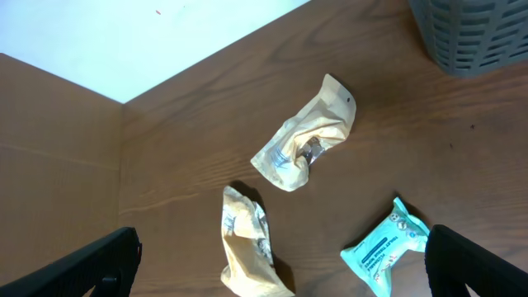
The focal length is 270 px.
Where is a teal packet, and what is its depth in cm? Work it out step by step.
Position in the image: (386, 252)
Opposite edges: (361, 278), (420, 220)
Apparent span = √((420 − 361)² + (278 − 220)²) = 83 px
Real span ≈ 11.3 cm
Depth = focal length × real span / apparent span = 270 × 11.3 / 83 = 36.8 cm
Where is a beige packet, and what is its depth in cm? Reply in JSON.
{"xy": [247, 248], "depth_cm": 47.5}
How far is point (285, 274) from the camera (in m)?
0.460
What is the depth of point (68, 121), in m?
0.688
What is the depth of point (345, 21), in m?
0.526
